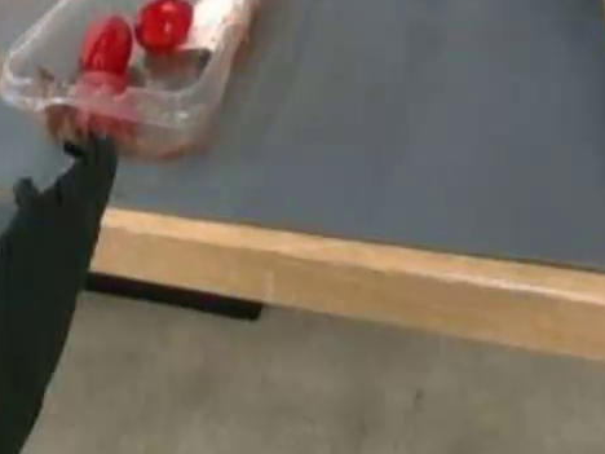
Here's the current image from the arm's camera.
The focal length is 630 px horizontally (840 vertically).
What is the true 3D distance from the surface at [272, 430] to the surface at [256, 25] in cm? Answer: 76.3
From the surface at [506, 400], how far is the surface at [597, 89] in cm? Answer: 81.8
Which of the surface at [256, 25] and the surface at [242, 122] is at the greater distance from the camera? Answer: surface at [256, 25]
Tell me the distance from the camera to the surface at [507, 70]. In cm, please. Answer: 32.2
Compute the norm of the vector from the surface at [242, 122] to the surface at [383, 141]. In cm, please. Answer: 7.0
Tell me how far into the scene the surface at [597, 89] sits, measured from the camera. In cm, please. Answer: 30.6
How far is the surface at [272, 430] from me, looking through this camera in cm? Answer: 105.1
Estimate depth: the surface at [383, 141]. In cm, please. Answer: 29.3
